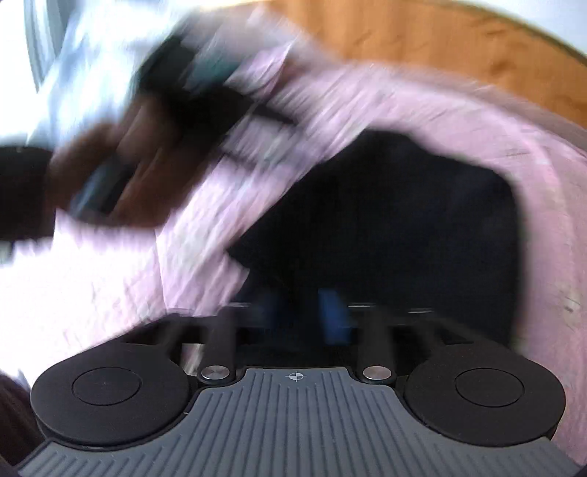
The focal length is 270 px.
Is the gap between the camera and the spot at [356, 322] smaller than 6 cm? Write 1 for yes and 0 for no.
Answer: 0
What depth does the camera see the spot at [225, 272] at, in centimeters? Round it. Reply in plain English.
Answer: 26 cm.
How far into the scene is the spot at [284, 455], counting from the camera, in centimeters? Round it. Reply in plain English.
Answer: The depth is 3 cm.
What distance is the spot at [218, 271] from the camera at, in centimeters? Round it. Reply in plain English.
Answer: Around 26 cm.
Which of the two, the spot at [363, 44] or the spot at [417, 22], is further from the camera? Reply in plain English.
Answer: The spot at [363, 44] is the farther one.
